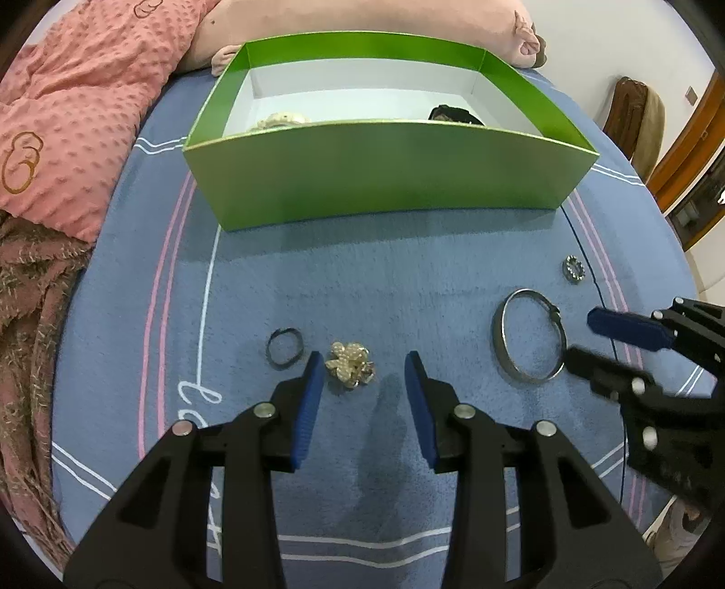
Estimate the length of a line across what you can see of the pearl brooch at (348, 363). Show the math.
Actual size ~ 2.4 cm
Endpoints: (340, 342), (358, 386)
Size in pixels = sqrt((358 - 340)**2 + (386 - 342)**2) = 48 px
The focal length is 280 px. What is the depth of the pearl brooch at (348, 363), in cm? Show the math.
Depth = focal length * actual size / size in pixels = 280 * 2.4 / 48 = 14.0 cm
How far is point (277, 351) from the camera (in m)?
0.139
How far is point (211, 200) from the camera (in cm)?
13.6
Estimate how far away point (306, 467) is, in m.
0.115
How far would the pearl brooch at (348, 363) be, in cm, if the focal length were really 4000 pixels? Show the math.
Depth = focal length * actual size / size in pixels = 4000 * 2.4 / 48 = 200.0 cm
